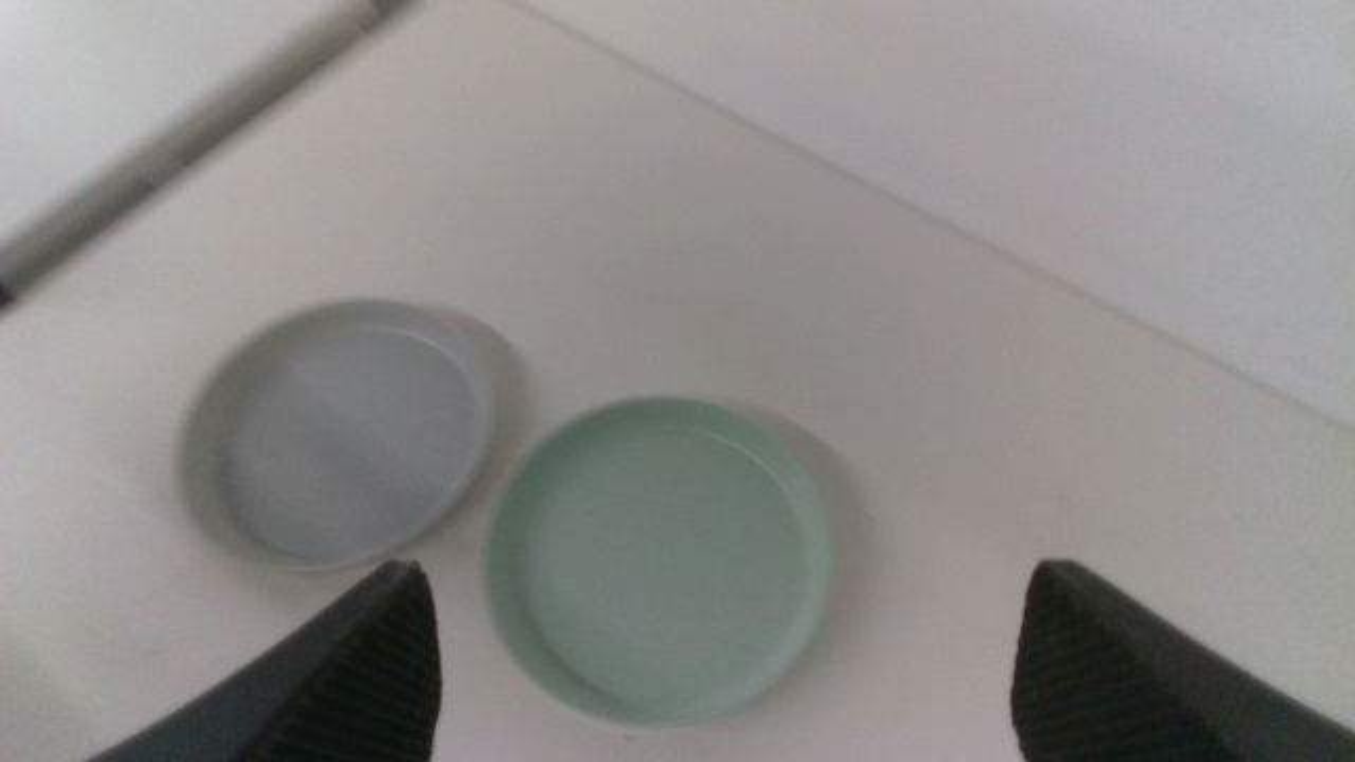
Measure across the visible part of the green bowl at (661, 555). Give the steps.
Real span ≈ 18.4 cm
Edge pixels: (485, 563), (833, 563)
Apparent span = 833 - 485 = 348 px
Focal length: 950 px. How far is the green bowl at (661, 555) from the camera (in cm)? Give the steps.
Depth = focal length * real span / apparent span = 950 * 18.4 / 348 = 50.2 cm
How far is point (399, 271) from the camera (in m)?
0.65
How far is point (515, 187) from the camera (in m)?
0.69
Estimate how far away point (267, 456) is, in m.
0.57
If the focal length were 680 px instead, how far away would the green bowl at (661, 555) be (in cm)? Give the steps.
Depth = focal length * real span / apparent span = 680 * 18.4 / 348 = 36.0 cm
